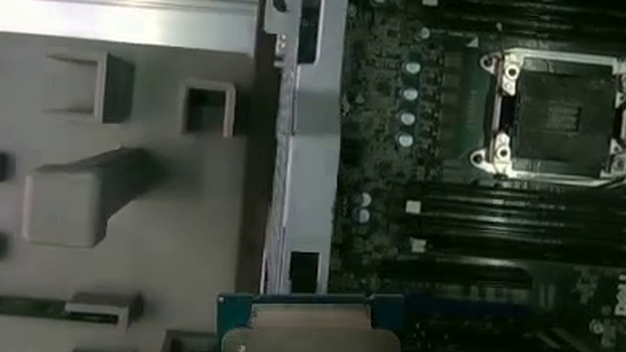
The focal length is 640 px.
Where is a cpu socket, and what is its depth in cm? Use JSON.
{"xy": [556, 108], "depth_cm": 36.8}
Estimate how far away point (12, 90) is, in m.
0.369
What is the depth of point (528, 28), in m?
0.366
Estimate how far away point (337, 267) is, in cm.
37.1
